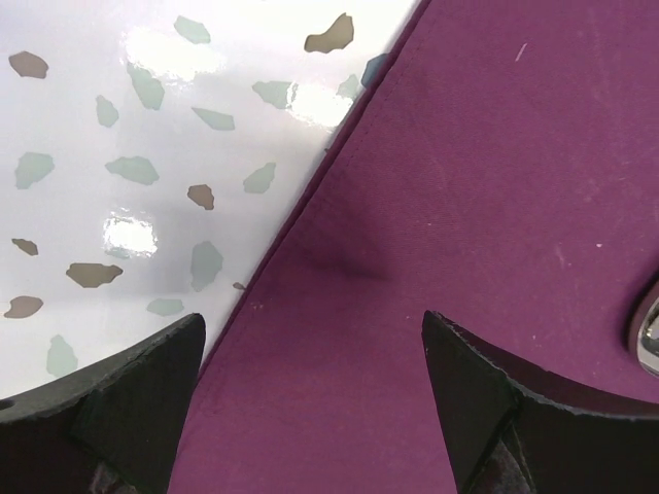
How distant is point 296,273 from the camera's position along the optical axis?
16.9 centimetres

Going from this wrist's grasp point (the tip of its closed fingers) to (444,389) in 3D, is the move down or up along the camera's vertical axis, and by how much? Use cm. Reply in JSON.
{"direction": "down", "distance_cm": 1.8}

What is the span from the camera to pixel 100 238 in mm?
149

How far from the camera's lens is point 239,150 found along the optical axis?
0.485 ft

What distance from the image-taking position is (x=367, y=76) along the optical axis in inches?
5.83

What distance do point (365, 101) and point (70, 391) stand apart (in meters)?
0.128

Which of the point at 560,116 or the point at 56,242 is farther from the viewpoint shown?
the point at 560,116

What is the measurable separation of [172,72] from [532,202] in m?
0.157

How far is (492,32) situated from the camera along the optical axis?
151mm

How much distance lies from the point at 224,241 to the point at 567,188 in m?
0.154

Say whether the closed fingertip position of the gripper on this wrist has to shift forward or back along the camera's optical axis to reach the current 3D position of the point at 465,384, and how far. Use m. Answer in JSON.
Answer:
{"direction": "back", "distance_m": 0.046}

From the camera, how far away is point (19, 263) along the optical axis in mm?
146

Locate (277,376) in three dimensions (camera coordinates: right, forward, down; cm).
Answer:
(-2.7, 18.6, 5.8)

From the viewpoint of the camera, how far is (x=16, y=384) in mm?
162

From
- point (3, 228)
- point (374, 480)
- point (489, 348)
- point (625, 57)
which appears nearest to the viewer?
point (489, 348)

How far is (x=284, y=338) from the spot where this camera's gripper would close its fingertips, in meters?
0.038

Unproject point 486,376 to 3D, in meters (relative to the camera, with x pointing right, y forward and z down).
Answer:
(0.033, 0.089, 0.028)

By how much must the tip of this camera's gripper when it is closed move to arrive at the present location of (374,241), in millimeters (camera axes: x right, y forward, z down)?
(24, 23, -28)

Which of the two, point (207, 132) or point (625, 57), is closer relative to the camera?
point (207, 132)

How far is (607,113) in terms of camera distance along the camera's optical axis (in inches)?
6.82

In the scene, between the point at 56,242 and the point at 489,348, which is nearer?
the point at 489,348

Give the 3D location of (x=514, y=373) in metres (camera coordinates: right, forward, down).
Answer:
(0.039, 0.088, 0.027)

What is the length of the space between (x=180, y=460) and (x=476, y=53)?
0.223m

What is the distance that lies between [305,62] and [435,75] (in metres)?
0.050

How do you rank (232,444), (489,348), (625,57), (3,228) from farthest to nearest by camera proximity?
(232,444)
(625,57)
(3,228)
(489,348)

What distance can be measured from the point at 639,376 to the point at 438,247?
167 millimetres

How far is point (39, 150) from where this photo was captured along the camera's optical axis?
0.134m
